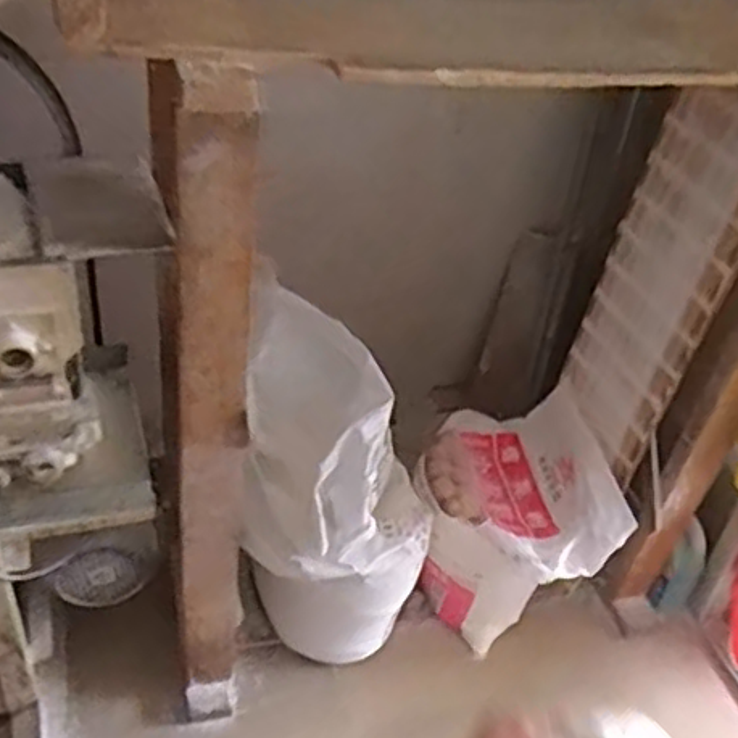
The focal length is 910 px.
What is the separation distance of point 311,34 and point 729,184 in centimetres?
70.8

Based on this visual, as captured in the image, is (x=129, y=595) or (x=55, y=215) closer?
(x=55, y=215)

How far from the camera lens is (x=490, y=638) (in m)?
1.760

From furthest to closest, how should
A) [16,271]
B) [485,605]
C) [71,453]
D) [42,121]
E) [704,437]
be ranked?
[485,605] > [704,437] > [42,121] > [71,453] > [16,271]

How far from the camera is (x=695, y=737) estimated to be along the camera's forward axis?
1691 millimetres

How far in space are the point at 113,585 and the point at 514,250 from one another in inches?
46.46

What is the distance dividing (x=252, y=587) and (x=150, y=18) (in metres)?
0.922

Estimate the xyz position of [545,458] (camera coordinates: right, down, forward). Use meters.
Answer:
(0.350, 0.179, 1.793)

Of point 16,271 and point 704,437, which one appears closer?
point 16,271

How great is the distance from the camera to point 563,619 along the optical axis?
1.858 metres

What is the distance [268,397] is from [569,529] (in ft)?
2.051

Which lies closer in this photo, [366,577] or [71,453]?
[71,453]

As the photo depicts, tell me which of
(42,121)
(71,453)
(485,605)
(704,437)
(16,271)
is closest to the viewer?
(16,271)

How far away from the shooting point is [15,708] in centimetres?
146.7

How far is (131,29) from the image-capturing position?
4.092 feet

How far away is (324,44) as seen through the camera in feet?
4.394

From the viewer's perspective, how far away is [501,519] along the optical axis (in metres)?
1.733

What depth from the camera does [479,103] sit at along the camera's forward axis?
1.980 metres

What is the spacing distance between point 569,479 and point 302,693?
2.137 feet

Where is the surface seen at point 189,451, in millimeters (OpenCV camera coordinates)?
(-249, 116, 1257)

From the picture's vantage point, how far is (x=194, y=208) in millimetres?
1074

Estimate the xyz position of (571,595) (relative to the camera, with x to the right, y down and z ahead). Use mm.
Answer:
(422, 473, 1861)

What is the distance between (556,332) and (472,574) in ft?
2.208
